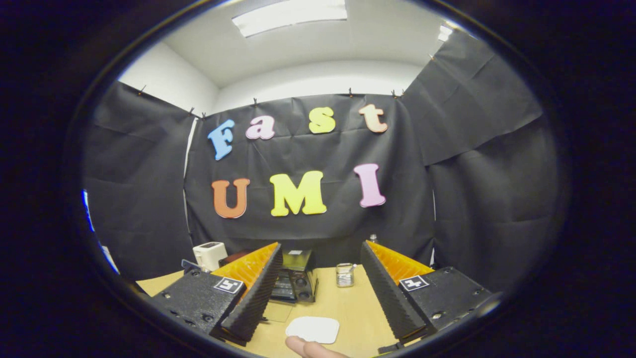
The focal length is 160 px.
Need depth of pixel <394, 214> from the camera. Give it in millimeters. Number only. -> 901
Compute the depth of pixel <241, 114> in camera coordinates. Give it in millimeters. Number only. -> 1171
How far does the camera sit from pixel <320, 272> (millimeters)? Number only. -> 679
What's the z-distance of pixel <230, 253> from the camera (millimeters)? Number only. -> 844
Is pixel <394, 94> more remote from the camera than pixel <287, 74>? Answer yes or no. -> No.
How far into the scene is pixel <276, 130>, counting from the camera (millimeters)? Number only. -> 1112
